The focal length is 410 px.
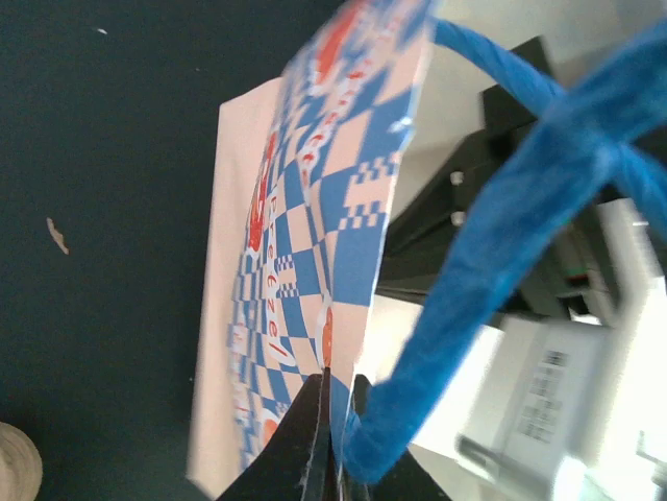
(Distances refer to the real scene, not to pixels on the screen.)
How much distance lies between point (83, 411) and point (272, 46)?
429mm

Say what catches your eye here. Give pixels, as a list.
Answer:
- blue handle (500, 240)

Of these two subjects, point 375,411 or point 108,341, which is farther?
point 108,341

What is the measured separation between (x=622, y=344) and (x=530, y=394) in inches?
0.90

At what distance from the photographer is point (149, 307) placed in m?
0.379

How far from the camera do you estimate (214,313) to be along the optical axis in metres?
0.374

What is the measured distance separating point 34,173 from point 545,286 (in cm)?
45.6

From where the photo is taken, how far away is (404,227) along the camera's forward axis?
0.576ft

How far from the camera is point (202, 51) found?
46.5cm

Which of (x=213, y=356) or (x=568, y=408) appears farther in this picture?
(x=213, y=356)

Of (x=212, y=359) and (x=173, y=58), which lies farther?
(x=173, y=58)

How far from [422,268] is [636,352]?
0.258ft

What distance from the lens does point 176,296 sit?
38.6 centimetres

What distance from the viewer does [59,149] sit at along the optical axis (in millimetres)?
406

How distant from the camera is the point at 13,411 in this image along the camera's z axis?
337 mm

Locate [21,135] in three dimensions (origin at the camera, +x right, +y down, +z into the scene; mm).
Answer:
(-312, -118, 403)

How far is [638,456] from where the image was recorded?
0.263ft

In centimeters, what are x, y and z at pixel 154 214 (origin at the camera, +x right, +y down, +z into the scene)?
(-17.8, -3.9, 40.4)
